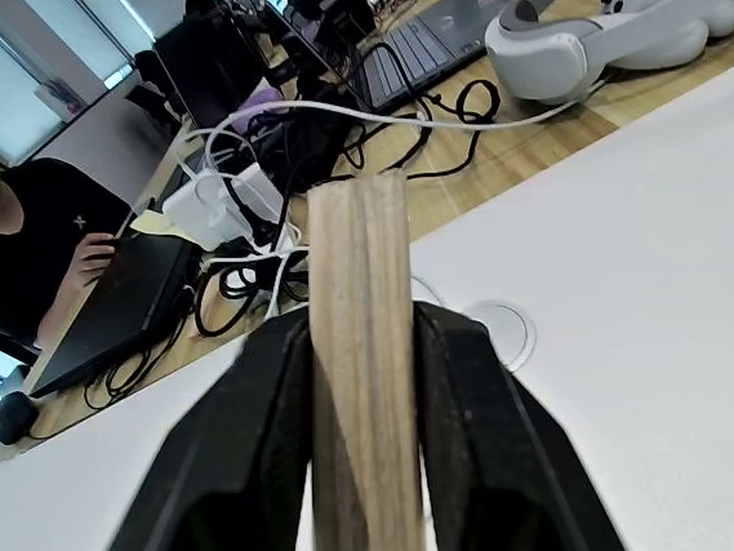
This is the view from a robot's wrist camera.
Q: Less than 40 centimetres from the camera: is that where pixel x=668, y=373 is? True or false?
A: True.
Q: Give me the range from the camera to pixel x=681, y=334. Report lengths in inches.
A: Around 7.9 inches.
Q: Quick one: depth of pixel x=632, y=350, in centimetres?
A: Looks like 20.7 centimetres.
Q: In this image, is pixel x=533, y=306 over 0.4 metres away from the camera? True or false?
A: False.
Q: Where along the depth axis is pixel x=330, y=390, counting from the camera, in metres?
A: 0.080 metres.
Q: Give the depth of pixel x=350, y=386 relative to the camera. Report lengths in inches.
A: It's roughly 3.1 inches from the lens.
